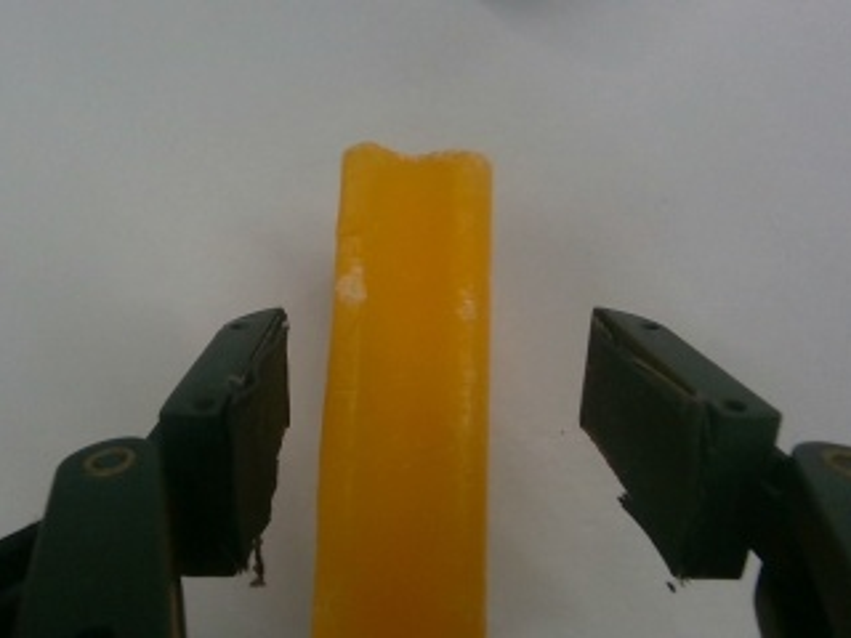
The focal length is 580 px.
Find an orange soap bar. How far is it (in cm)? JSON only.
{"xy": [402, 487], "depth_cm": 9.5}
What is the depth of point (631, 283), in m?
0.168
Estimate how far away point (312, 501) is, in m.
0.159
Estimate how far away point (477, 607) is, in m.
0.092
